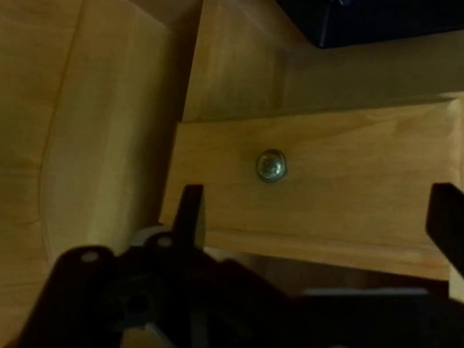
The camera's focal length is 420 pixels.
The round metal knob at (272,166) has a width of 1.9 centimetres.
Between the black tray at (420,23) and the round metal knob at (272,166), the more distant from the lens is the black tray.
